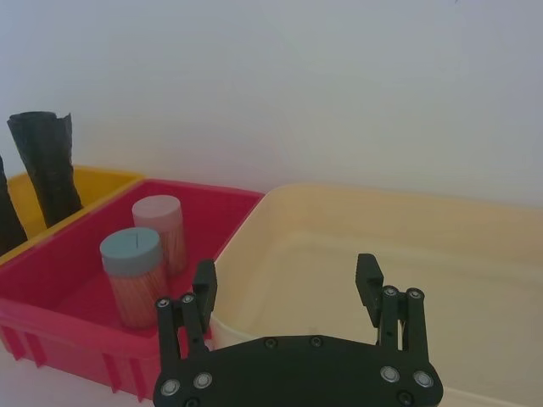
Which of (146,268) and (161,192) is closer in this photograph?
(146,268)

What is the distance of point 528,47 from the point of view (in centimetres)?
29.7

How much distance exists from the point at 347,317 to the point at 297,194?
15.6 cm

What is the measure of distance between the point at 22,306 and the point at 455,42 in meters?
0.428

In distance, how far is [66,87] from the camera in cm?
47.9

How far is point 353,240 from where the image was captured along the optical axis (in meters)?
0.413

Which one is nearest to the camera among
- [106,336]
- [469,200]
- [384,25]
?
[106,336]

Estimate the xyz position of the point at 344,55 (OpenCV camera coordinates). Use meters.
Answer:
(0.076, -0.156, 0.351)

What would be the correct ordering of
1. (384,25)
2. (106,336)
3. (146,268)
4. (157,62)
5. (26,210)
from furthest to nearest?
(26,210) > (157,62) > (384,25) > (146,268) > (106,336)

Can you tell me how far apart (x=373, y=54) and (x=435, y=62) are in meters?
0.060

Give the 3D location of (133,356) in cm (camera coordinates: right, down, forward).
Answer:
(-8.8, 9.7, 20.9)

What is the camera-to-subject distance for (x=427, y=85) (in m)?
0.339

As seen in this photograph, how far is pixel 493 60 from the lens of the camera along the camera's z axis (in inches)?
12.14

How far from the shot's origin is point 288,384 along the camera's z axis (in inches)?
4.02

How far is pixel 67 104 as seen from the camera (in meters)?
0.491

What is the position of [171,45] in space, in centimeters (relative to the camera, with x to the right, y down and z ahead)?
(-12.4, -19.4, 40.6)

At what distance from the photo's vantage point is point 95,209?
1.213ft

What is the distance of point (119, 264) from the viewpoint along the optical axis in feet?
0.890

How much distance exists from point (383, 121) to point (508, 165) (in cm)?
13.7

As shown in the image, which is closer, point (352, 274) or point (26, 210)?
point (352, 274)

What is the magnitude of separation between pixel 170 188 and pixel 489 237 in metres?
0.383

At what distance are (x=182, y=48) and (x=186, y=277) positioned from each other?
10.79 inches

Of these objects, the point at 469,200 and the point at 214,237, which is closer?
the point at 469,200
